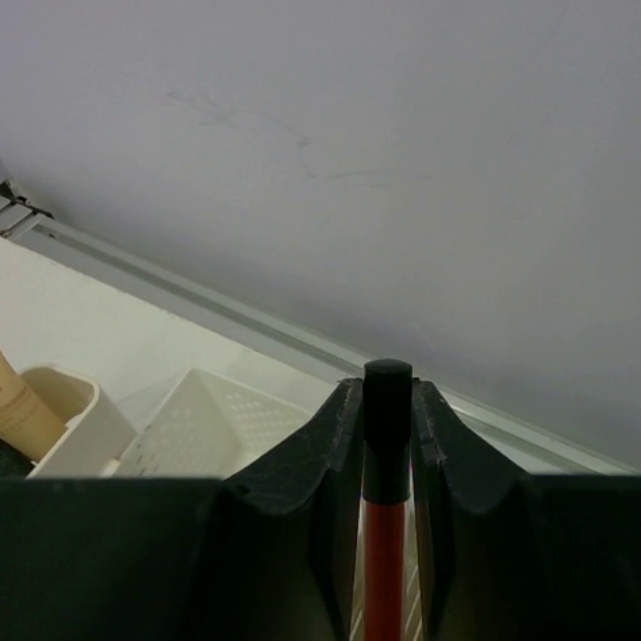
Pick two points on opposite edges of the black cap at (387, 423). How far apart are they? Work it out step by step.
Real size ≈ 3.8 cm
Edge pixels: (387, 360), (387, 503)
Size in the image = 503 - 360 = 143 px
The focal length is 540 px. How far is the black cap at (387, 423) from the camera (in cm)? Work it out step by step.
Distance = focal length * real size / size in the image = 540 * 3.8 / 143 = 14.3 cm
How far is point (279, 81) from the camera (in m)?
0.295
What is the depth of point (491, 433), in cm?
37.7
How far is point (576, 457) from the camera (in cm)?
36.4
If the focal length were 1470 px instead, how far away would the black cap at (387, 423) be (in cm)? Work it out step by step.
Distance = focal length * real size / size in the image = 1470 * 3.8 / 143 = 39.1 cm
